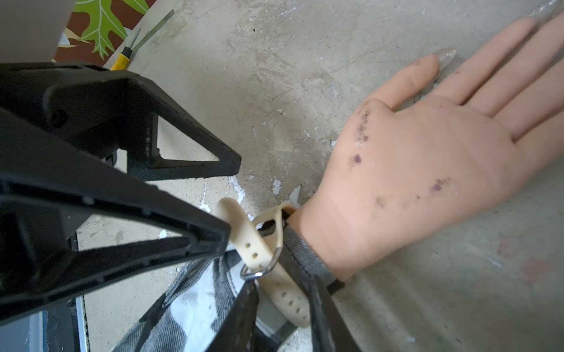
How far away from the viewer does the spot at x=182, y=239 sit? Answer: 8 cm
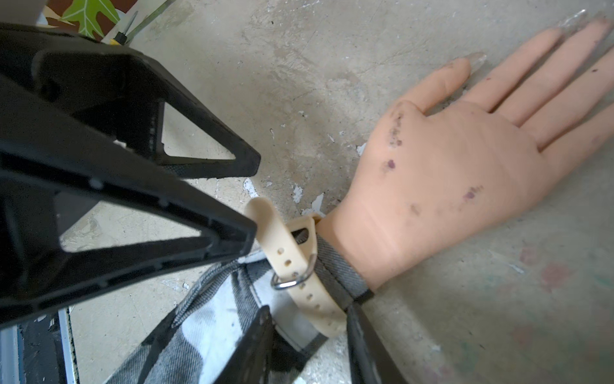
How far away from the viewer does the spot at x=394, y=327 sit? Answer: 13 cm
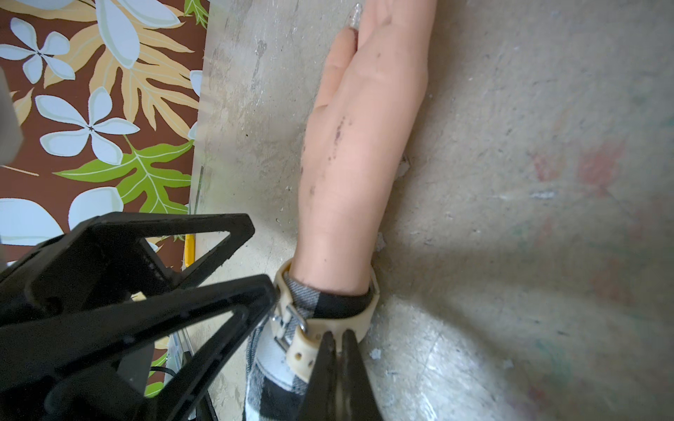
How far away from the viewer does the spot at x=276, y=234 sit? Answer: 23 cm
